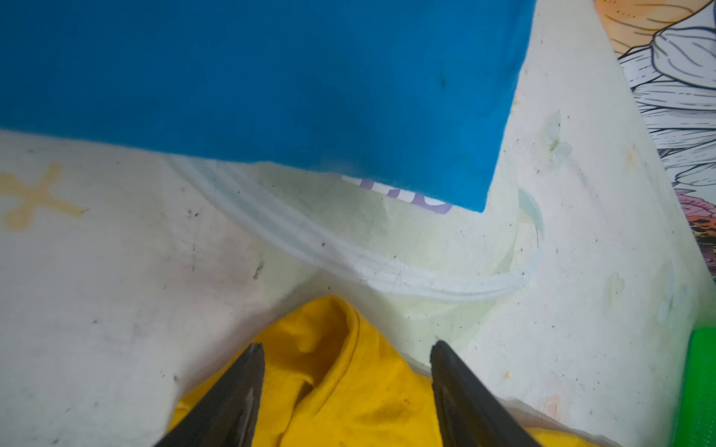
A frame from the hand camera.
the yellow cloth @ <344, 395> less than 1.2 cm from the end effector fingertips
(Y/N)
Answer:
N.
